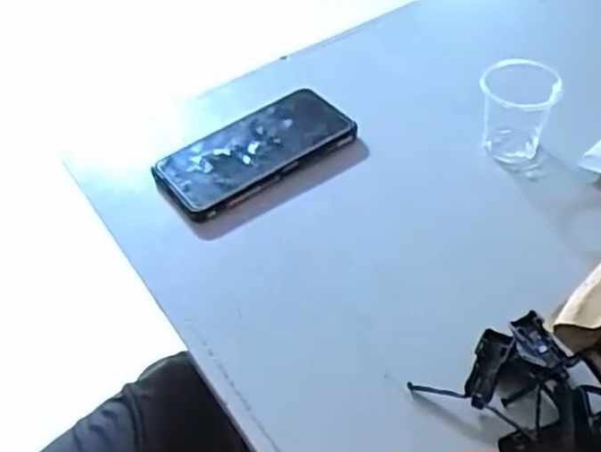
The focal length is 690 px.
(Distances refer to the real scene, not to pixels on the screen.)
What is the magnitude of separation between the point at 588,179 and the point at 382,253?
7.01 inches

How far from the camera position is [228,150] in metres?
0.597

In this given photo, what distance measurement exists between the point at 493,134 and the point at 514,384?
252 mm

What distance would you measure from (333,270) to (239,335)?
9.1 cm

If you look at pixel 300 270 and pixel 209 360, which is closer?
pixel 209 360

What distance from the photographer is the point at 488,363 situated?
0.421 meters

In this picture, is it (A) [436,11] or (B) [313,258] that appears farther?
(A) [436,11]

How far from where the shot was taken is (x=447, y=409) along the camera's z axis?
0.428m

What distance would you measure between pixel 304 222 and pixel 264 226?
33 mm

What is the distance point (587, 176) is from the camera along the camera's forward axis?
558 mm

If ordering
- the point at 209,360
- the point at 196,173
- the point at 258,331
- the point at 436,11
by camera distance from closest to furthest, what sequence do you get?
the point at 209,360 < the point at 258,331 < the point at 196,173 < the point at 436,11

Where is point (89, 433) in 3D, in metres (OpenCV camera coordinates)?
(-0.173, 0.170, 0.562)

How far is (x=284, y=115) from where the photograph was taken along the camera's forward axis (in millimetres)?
622

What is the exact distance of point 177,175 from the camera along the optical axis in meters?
0.580

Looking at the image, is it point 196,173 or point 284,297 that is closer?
point 284,297

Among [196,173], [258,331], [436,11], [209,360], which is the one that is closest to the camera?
[209,360]

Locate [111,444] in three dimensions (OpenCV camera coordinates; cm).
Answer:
(-15.3, 17.7, 55.6)

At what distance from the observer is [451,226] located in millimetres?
560

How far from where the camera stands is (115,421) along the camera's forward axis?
564 millimetres

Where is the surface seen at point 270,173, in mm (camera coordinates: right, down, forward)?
(-24, -43, 568)

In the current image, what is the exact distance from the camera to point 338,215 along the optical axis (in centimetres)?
55.7

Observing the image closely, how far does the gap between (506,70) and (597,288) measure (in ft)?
0.747

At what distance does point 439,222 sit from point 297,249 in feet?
0.393
